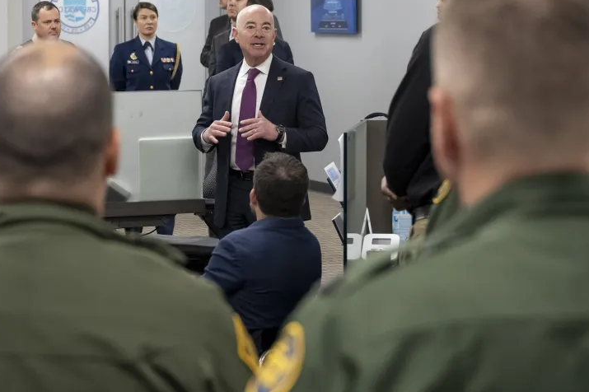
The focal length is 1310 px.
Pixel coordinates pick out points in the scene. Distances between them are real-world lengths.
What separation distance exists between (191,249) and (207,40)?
5143mm

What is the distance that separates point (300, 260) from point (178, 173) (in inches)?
92.7

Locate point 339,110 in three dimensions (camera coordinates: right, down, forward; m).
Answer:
(0.42, -0.80, 12.24)

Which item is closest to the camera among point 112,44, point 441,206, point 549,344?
point 549,344

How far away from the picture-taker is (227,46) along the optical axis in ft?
25.1

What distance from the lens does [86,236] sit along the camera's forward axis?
1.53m

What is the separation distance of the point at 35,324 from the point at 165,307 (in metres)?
0.15

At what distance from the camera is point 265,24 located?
216 inches

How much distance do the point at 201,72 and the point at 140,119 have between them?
7.02 metres

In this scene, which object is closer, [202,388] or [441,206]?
[202,388]

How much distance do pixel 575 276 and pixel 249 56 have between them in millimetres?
4623

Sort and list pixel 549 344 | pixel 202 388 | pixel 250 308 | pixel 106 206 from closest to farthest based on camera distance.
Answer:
pixel 549 344 → pixel 202 388 → pixel 250 308 → pixel 106 206

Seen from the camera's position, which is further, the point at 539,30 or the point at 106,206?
the point at 106,206

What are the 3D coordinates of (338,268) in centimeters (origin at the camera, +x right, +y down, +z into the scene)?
(29, 46, 843)

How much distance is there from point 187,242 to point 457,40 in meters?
4.14

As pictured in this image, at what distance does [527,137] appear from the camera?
1030 millimetres

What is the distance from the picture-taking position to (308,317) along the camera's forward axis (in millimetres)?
1023

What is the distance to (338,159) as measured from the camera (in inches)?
474

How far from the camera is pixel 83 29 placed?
1297 centimetres

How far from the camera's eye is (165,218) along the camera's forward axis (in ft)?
21.2

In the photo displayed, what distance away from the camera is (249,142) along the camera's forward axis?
5471mm

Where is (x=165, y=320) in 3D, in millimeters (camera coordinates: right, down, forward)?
(-147, 142, 1498)

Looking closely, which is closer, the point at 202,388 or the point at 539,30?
the point at 539,30
